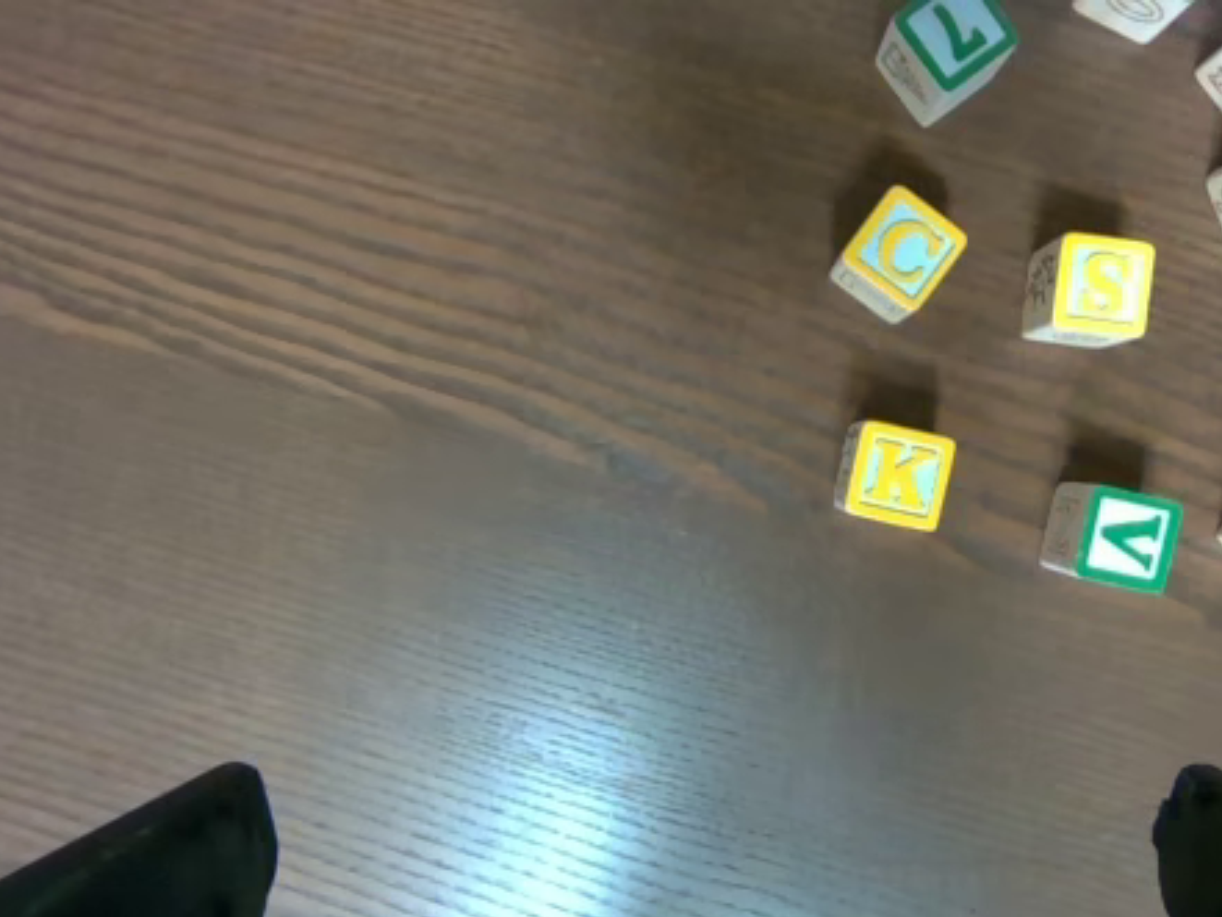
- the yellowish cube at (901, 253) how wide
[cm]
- Approximately 3.0 centimetres
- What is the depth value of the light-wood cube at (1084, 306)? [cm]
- Approximately 28.3 centimetres
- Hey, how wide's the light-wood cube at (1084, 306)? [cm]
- Approximately 3.7 centimetres
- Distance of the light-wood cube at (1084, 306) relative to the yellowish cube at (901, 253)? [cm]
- Approximately 6.0 centimetres
